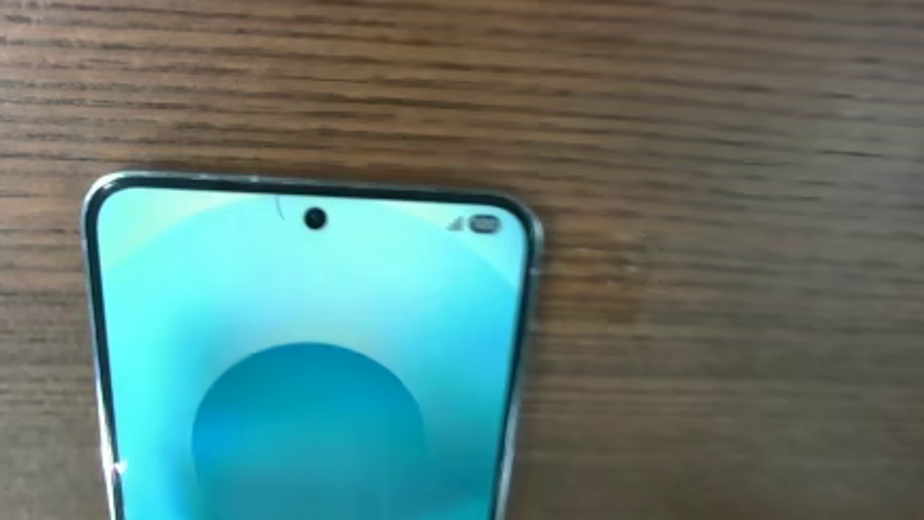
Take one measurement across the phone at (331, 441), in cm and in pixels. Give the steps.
True span ≈ 7.3 cm
Endpoints: (101, 441), (512, 441)
Apparent span = 512 − 101 = 411 px
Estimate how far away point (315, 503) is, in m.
0.126
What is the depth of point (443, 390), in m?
0.119
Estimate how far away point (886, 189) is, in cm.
12.3
